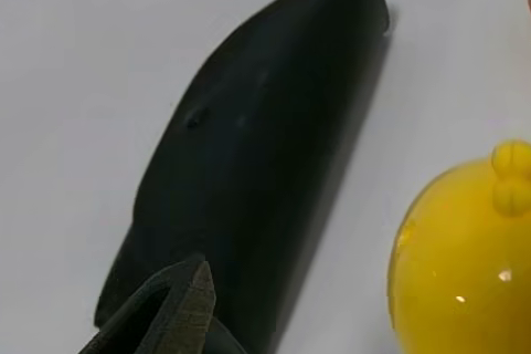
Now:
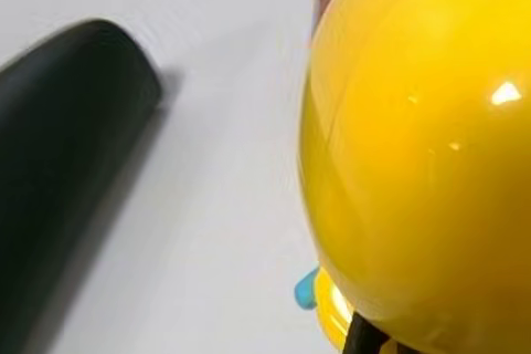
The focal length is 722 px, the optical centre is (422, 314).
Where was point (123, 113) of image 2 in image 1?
[370, 42]
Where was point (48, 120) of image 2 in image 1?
[327, 46]
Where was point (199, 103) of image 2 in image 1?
[408, 34]
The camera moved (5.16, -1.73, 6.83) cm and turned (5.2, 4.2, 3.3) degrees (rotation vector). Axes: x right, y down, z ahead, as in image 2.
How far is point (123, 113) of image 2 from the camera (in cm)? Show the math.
Same point in image 1: (370, 42)
Lens distortion: small
With the camera's turn undone = (370, 42) rotated by (-5.2, -4.2, -3.3) degrees = (305, 117)
Disparity in x = 305 − 123 = 182 px
Pixels from centre = 305 − 422 = -117 px
Depth = (focal length × move right − pixels from centre × move ahead) ÷ disparity = (722 × 5.16 − (-117) × 6.83) ÷ 182 = (3725.52 − (-799.11)) ÷ 182 = 4524.63 ÷ 182 = 24.9 cm
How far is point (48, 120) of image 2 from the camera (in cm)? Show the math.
Same point in image 1: (327, 46)
Lens distortion: small
With the camera's turn undone = (327, 46) rotated by (-5.2, -4.2, -3.3) degrees = (263, 123)
Disparity in x = 263 − 48 = 215 px
Pixels from centre = 263 − 422 = -159 px
Depth = (focal length × move right − pixels from centre × move ahead) ÷ disparity = (722 × 5.16 − (-159) × 6.83) ÷ 215 = (3725.52 − (-1085.97)) ÷ 215 = 4811.49 ÷ 215 = 22.4 cm
